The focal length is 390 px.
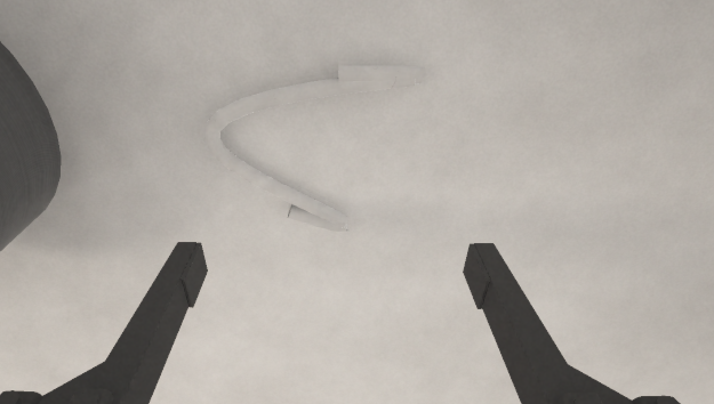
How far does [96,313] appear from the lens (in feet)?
0.58

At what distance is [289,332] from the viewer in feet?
0.63

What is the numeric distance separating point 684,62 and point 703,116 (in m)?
0.02

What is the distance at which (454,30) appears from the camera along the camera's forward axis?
11.7 centimetres

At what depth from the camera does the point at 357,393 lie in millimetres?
224

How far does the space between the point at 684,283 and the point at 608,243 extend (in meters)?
0.05

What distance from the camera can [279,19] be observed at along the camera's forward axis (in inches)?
4.39

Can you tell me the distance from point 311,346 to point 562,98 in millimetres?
156

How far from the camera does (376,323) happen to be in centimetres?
19.1

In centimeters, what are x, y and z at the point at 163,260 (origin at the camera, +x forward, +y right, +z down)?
(16.1, -8.3, 2.5)

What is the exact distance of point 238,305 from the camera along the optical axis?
17.9cm

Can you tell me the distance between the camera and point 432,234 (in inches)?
6.37

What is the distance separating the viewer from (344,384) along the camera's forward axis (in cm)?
21.8

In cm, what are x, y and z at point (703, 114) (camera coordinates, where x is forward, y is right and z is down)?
(13.9, 11.7, -3.0)

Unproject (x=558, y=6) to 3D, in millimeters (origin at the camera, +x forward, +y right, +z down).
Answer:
(116, 58, -57)
